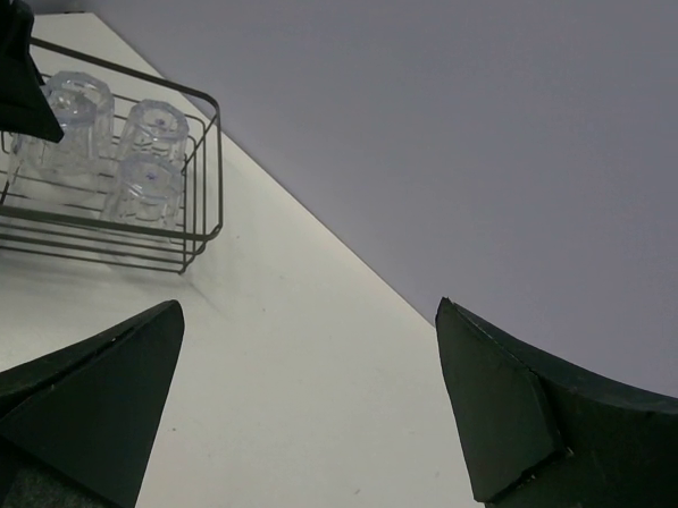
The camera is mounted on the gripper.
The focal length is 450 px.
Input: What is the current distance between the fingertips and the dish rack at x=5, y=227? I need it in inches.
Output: Around 17.4 inches, I'd say.
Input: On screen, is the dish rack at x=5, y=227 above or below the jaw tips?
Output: The dish rack at x=5, y=227 appears above the jaw tips in the image.
